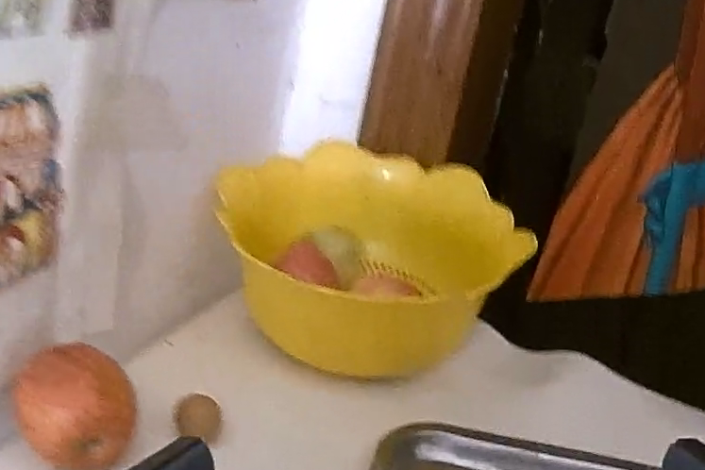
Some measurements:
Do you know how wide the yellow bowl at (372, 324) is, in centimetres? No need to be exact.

about 20 centimetres

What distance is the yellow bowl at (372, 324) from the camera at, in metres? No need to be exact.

about 0.42 metres

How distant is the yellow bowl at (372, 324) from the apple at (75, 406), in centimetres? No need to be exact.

about 18 centimetres

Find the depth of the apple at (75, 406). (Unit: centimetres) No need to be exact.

about 30 centimetres

